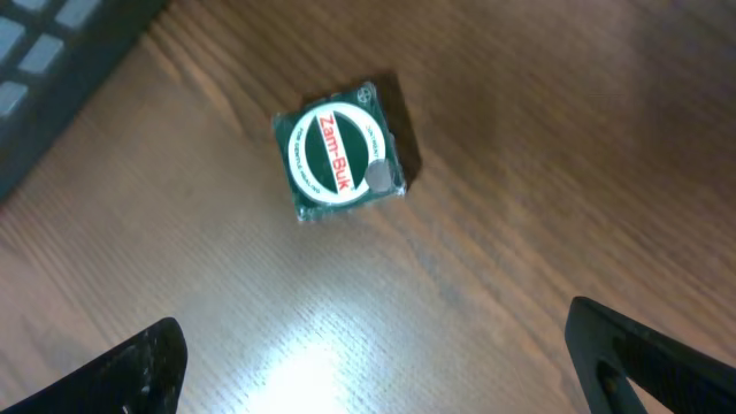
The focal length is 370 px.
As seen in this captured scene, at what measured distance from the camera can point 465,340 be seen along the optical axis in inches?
8.43

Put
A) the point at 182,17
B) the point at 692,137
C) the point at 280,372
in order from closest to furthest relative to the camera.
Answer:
the point at 692,137, the point at 280,372, the point at 182,17

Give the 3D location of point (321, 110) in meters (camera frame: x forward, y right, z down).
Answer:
(0.209, -0.024, -0.053)

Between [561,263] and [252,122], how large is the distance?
0.206 metres

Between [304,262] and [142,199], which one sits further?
[142,199]

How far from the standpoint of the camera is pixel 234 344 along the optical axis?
24.4 centimetres

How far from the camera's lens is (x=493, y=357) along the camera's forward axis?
0.211m

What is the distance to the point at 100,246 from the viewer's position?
0.877ft

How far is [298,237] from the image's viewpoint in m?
0.236

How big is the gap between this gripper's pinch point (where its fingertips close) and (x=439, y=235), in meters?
0.133

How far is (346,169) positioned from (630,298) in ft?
0.549

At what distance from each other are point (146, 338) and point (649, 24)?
0.868ft

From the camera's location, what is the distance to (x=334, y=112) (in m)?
0.208

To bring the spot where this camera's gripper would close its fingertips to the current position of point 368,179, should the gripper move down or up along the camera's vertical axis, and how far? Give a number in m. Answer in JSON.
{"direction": "up", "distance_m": 0.049}

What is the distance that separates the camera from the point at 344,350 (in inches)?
9.00

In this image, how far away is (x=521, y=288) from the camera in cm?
20.9

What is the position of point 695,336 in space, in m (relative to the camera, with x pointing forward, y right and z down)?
(0.191, 0.171, 0.068)

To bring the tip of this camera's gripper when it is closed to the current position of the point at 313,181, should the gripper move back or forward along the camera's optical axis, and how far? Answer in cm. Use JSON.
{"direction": "forward", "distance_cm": 11.6}

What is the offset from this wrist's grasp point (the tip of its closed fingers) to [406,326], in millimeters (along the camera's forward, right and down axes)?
(126, 25, 37)

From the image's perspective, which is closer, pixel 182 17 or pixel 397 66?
pixel 397 66

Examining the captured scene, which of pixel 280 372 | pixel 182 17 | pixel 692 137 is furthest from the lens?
pixel 182 17

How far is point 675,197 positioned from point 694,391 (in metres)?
0.180

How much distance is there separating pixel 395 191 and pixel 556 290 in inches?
4.11

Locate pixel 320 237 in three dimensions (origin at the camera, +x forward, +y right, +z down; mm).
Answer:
(233, -28, 20)

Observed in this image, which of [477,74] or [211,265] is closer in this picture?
[477,74]

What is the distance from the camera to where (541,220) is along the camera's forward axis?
0.680ft

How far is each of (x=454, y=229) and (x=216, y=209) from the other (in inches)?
6.09
